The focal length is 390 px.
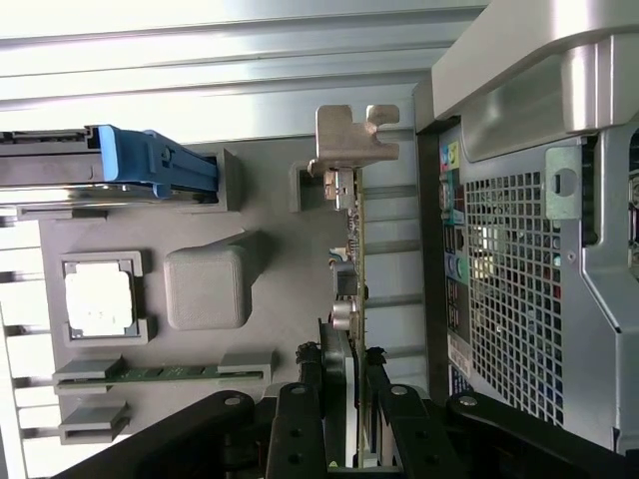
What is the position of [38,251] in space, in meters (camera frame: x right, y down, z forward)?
(-0.202, 0.005, 0.281)

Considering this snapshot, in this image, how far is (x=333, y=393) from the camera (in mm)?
128

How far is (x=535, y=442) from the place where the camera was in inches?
3.23

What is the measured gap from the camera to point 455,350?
26.1cm

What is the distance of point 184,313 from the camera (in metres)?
0.139

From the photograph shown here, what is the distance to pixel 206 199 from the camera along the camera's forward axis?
23.6cm

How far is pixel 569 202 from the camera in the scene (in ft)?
0.428

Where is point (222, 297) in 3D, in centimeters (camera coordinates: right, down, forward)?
(-3.4, 1.9, 13.8)

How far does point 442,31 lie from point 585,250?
20.4cm

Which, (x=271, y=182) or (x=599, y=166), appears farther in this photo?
(x=271, y=182)

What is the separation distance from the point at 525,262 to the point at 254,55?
21.9cm

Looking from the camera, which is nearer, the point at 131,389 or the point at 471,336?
the point at 471,336

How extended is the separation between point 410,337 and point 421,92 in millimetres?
172

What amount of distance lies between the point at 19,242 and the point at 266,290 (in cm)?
18.2

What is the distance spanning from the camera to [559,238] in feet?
0.482

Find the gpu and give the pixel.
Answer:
[351, 250]

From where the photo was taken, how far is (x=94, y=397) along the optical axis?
286mm

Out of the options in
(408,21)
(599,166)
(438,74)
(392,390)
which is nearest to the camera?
(392,390)
